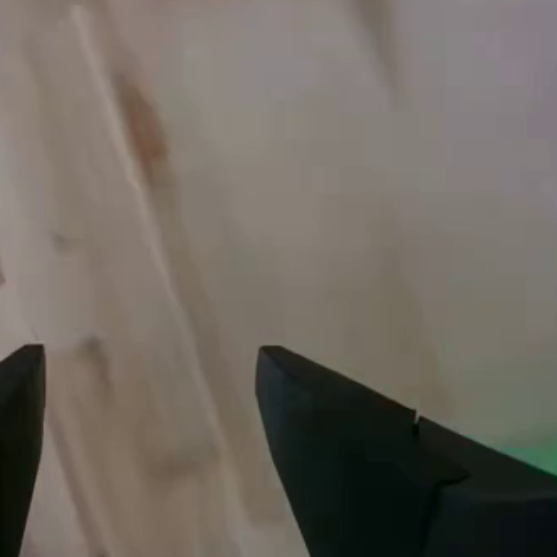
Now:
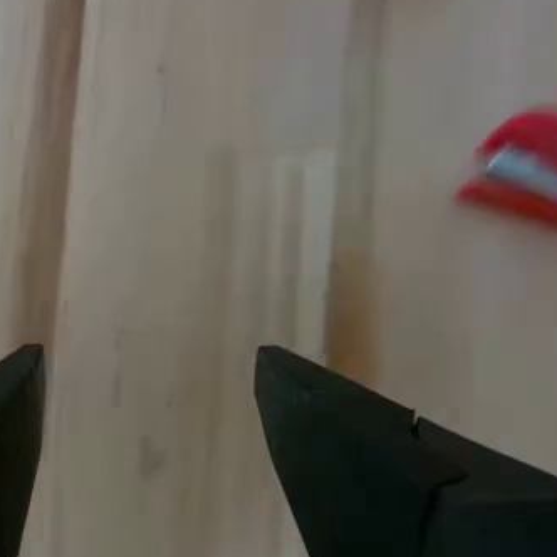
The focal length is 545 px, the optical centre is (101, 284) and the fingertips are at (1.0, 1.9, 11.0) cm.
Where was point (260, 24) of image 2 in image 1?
out of view
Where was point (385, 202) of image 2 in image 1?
[126, 20]
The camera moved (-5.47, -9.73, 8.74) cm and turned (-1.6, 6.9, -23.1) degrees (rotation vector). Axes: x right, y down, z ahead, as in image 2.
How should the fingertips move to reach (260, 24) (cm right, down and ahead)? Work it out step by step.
Same point in image 1: out of view, so can't triangulate
Depth by eye ≈ 17.5 cm
Right of the camera = (x − centre x) × depth ÷ focal length = (260 − 101) × 17.5 ÷ 545 = 5.1 cm
Down from the camera = (y − centre y) × depth ÷ focal length = (24 − 284) × 17.5 ÷ 545 = -8.3 cm
Offset = (right, down, depth) − fingertips = (5.1, -8.3, 17.5) − (1.0, 1.9, 11.0) = (4.1, -10.2, 6.5) cm
Would the fingertips close on that exact spot? no
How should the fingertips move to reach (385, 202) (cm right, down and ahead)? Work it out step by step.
Same point in image 1: (126, 20)
Lens distortion: small
With the camera's turn undone = (126, 20) rotated by (1.6, -6.9, 23.1) degrees = (167, 22)
Disparity in x = 167 − 385 = -218 px
Pixels from centre = 167 − 101 = 66 px
Depth = (focal length × move right − pixels from centre × move ahead) ÷ disparity = (545 × (-5.47) − 66 × 8.74) ÷ (-218) = (-2981.15 − 576.84) ÷ (-218) = -3557.99 ÷ (-218) = 16.3 cm
Right of the camera = (x − centre x) × depth ÷ focal length = (385 − 101) × 16.3 ÷ 545 = 8.5 cm
Down from the camera = (y − centre y) × depth ÷ focal length = (202 − 284) × 16.3 ÷ 545 = -2.5 cm
Offset = (right, down, depth) − fingertips = (8.5, -2.5, 16.3) − (1.0, 1.9, 11.0) = (7.5, -4.4, 5.3) cm
Would the fingertips close on that exact spot? no
